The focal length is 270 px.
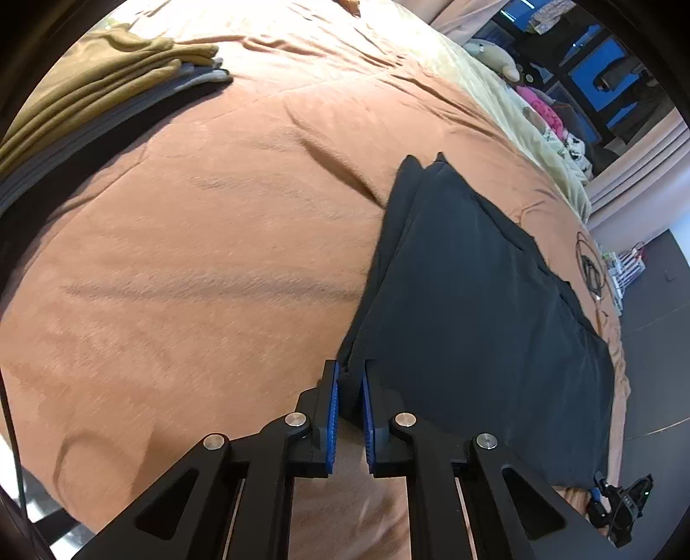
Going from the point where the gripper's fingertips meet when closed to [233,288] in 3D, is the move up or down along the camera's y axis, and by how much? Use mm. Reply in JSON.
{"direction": "up", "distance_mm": 39}

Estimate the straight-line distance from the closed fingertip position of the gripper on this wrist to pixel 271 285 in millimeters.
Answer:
57

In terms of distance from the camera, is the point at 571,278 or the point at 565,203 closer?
the point at 571,278

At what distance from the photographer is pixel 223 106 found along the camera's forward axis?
18.7 cm

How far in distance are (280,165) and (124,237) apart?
12.1 cm

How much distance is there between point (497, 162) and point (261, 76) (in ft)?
1.644

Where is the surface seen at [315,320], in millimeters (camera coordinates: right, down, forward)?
(-17, 13, 141)

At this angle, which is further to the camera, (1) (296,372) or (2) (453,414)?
(2) (453,414)

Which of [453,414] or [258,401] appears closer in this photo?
[258,401]

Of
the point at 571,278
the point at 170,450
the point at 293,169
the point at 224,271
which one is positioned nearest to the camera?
the point at 170,450

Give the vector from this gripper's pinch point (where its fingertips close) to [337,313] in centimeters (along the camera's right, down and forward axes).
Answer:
(-0.4, -2.5, 1.8)

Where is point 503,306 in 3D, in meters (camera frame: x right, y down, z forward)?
(0.147, 0.009, 0.217)

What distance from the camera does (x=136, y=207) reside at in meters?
0.117

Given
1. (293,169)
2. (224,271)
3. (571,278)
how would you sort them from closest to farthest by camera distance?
1. (224,271)
2. (293,169)
3. (571,278)

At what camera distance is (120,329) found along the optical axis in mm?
93

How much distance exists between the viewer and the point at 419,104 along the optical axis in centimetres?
43.0

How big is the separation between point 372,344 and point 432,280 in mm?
74

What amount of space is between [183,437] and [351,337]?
0.101m

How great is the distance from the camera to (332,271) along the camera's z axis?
0.520 feet

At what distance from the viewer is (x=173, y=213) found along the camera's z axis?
128mm

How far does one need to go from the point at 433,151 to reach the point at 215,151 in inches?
12.23

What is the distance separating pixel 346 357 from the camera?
136 millimetres

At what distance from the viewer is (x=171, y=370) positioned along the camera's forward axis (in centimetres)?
9.9

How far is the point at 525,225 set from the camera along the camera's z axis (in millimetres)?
394

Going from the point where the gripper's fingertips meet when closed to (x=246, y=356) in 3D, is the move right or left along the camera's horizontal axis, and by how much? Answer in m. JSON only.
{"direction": "left", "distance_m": 0.047}

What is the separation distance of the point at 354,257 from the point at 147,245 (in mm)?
128

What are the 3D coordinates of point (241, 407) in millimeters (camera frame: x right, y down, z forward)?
(-48, 51, 107)
